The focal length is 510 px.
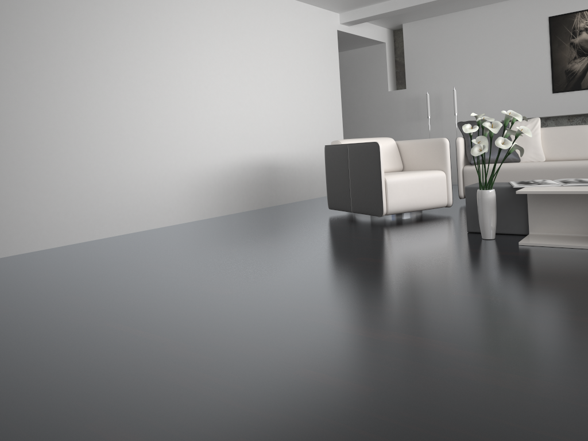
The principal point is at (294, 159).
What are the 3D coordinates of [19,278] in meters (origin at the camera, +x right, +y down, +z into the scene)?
(-1.56, 0.67, 2.88)

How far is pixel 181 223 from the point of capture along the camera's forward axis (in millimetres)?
4806

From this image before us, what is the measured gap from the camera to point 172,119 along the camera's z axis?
477 centimetres

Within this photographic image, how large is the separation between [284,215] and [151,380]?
11.7 ft

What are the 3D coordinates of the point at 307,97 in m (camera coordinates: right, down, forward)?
(0.17, -0.79, 6.43)

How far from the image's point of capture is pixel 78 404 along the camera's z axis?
1.32m

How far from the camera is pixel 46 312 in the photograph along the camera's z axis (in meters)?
2.17

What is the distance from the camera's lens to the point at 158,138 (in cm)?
464

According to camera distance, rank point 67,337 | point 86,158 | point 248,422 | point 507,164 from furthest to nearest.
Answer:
point 507,164
point 86,158
point 67,337
point 248,422

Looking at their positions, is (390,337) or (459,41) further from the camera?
(459,41)

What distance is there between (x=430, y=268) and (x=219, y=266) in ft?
3.81

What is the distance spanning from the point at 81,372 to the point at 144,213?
10.0ft

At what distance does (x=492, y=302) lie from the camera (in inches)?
76.3

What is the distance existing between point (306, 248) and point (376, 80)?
18.1 ft

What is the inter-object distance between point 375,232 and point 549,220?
3.71 ft

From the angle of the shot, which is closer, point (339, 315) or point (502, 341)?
point (502, 341)

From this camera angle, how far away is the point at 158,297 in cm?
230

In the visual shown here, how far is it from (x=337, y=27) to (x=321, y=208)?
2.94 meters

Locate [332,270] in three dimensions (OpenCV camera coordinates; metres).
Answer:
(0.20, 0.57, 2.62)

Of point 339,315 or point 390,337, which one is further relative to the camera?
point 339,315

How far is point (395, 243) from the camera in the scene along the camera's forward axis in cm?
320

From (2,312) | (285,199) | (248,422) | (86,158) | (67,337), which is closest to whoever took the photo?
(248,422)

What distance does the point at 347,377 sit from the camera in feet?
4.55
